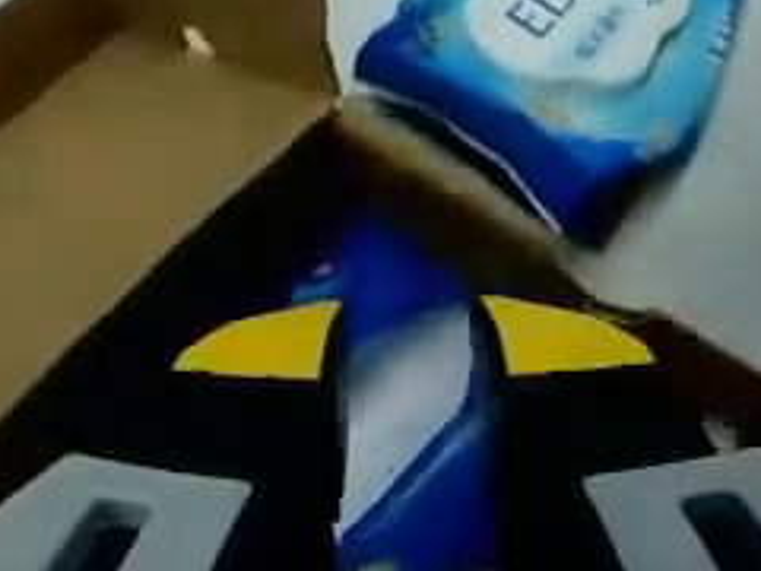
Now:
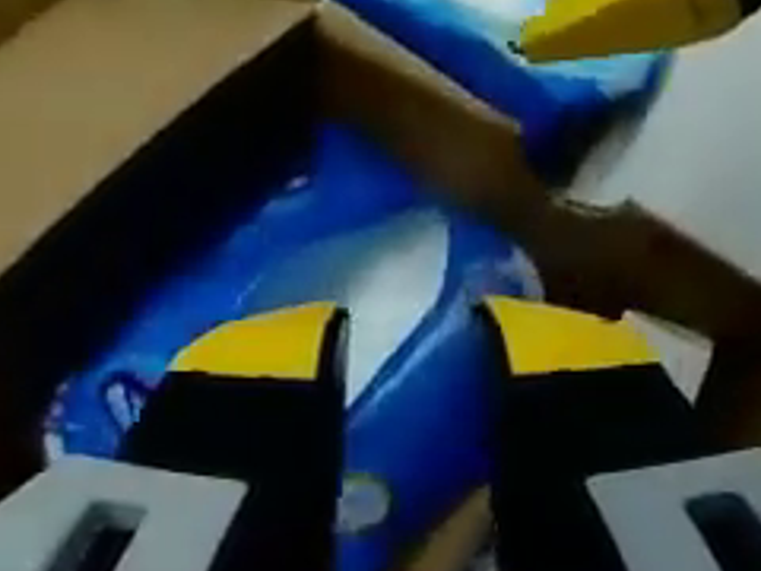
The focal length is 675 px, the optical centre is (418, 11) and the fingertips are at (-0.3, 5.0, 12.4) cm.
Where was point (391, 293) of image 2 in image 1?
[415, 398]
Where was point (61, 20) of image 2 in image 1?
[88, 79]
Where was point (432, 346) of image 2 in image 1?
[453, 451]
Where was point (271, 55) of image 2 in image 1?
[291, 156]
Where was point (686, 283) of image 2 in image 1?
[715, 385]
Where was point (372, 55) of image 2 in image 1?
[392, 151]
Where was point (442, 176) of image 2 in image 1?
[465, 273]
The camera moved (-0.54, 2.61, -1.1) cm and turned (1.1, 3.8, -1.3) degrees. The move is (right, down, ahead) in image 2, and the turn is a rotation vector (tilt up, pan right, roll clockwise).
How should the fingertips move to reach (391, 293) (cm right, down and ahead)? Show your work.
In image 1: (415, 398)
Lens distortion: too large to triangulate
Depth: about 15.1 cm
Right of the camera: about -0.6 cm
Down from the camera: about 6.7 cm
From the fingertips = (right, down, depth) - fingertips = (-0.6, 6.7, 15.1) - (-0.3, 5.0, 12.4) = (-0.3, 1.7, 2.7) cm
Would the fingertips close on that exact spot? no
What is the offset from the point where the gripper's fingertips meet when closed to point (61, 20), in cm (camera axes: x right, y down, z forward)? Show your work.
In image 1: (88, 79)
Lens distortion: too large to triangulate
Depth: about 23.4 cm
Right of the camera: about -13.7 cm
Down from the camera: about 0.4 cm
From the fingertips = (right, down, depth) - fingertips = (-13.7, 0.4, 23.4) - (-0.3, 5.0, 12.4) = (-13.4, -4.6, 11.0) cm
Would the fingertips close on that exact spot? no
